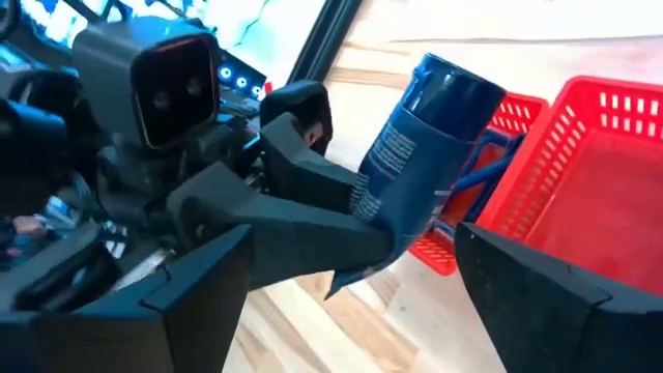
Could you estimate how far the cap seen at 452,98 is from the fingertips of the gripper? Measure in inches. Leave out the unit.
2.0
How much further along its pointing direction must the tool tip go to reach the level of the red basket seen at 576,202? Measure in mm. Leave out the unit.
143
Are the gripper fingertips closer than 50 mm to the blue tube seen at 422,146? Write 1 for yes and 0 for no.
1
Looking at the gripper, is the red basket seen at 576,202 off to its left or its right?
right
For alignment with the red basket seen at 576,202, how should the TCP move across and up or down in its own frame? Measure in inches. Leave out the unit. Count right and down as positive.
[7.1, 1.9]
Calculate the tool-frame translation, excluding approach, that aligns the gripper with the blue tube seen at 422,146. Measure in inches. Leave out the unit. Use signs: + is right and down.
[0.7, -1.2]
